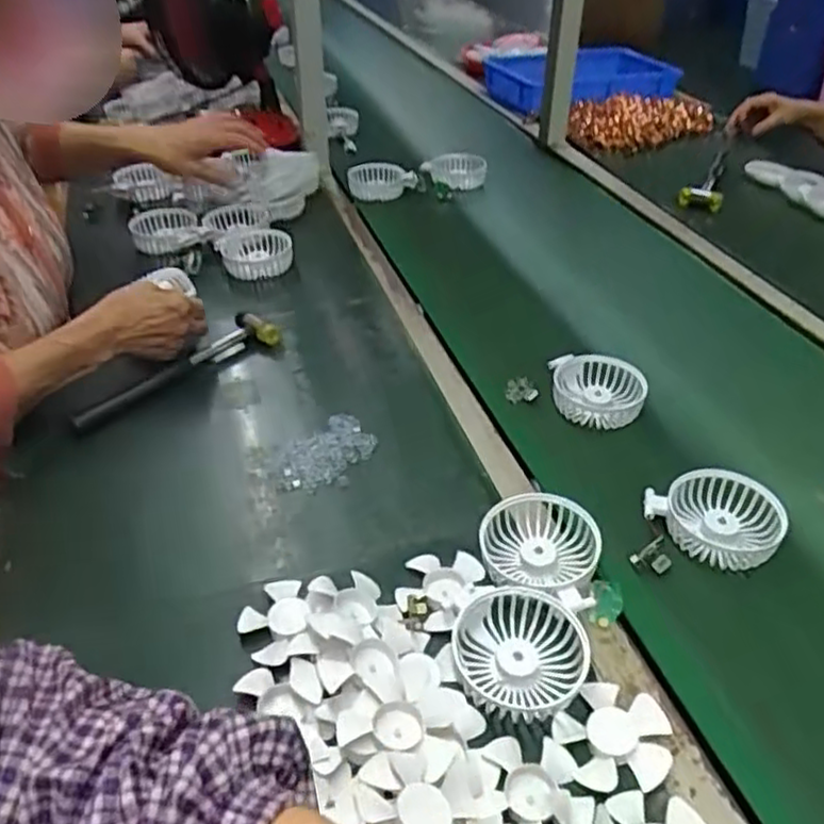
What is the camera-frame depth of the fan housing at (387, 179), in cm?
120.5
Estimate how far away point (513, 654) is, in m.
0.480
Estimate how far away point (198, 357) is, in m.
0.764
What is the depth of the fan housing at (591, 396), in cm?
74.5
